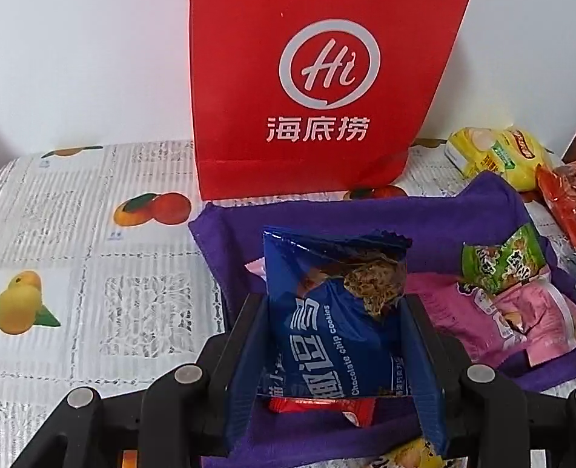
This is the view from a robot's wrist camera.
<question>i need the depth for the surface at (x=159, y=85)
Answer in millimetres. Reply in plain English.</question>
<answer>Along the camera's viewing axis, the surface at (x=159, y=85) is 382 mm out.</answer>
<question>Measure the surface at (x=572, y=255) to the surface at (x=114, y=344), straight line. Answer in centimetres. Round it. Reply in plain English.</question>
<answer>Between the surface at (x=572, y=255) and the surface at (x=114, y=344), the distance is 48 cm.</answer>
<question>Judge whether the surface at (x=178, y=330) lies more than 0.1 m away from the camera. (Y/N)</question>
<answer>Y</answer>
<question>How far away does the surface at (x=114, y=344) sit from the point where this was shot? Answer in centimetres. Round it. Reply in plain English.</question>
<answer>The surface at (x=114, y=344) is at a depth of 26 cm.</answer>
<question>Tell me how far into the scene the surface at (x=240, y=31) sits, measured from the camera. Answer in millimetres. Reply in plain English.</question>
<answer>The surface at (x=240, y=31) is at a depth of 243 mm.</answer>
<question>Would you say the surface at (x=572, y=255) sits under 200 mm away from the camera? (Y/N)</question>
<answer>N</answer>
